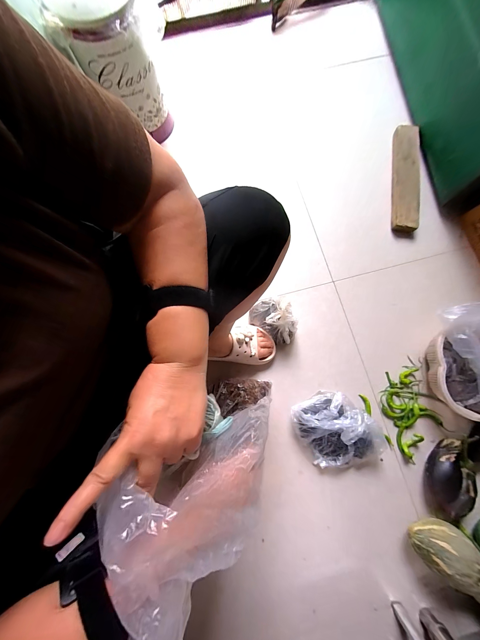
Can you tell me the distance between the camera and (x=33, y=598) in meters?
0.191

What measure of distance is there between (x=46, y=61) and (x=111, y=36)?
0.698 meters

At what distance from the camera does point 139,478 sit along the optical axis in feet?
0.643

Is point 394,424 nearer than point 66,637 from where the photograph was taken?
No

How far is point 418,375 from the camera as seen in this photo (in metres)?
0.622

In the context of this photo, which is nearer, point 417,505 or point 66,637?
point 66,637

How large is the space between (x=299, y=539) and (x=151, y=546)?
0.576 meters

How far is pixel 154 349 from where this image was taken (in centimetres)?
22.2

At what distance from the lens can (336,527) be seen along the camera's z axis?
1.883ft

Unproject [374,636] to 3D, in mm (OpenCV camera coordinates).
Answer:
(317, 747, 537)

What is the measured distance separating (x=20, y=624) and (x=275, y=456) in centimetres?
51.6

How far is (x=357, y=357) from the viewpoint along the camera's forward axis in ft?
2.144

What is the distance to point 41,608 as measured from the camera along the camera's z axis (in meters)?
0.182

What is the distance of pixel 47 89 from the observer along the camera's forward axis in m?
0.130

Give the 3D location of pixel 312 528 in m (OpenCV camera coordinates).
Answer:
(0.182, 0.521, 0.569)

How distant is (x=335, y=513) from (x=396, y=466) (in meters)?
0.201

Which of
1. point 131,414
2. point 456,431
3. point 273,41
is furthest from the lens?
point 273,41

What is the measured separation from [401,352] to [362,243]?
351 mm

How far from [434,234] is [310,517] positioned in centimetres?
89.0

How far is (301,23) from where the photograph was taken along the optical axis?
80.8 centimetres

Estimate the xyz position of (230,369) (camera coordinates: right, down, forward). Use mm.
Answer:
(-27, 139, 636)

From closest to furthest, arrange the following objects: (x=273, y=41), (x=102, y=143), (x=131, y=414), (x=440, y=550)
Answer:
(x=102, y=143)
(x=131, y=414)
(x=440, y=550)
(x=273, y=41)

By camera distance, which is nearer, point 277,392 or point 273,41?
point 277,392
